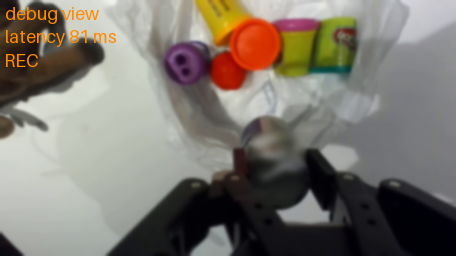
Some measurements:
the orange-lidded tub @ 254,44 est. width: 2in
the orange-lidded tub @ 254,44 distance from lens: 11in
